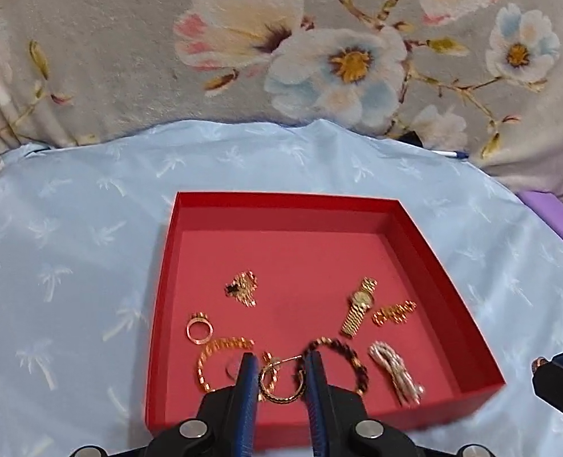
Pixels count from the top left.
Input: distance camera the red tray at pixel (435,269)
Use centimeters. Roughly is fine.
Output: Approx. 30 cm.
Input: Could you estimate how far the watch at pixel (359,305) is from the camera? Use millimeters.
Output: Approx. 302 mm.
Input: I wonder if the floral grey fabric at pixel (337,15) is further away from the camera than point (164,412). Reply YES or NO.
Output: YES.
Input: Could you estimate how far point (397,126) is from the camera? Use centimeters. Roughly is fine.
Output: Approx. 60 cm.
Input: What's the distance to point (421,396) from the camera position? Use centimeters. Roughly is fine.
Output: Approx. 23 cm.
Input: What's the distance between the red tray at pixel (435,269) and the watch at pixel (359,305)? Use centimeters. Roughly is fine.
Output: Approx. 8 cm.
